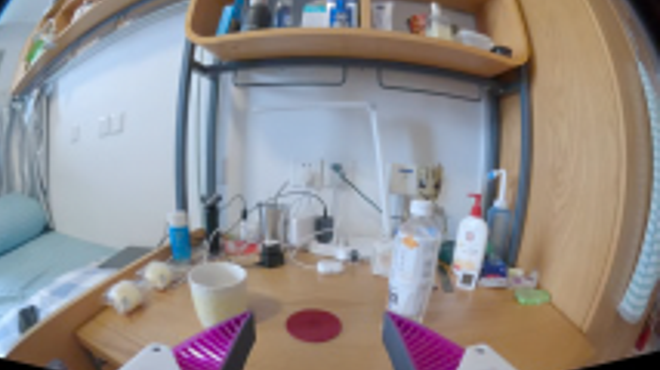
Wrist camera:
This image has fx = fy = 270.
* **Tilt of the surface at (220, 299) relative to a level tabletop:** 82 degrees
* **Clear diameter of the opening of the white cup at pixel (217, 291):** 8.5 cm
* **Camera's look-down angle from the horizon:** 8 degrees
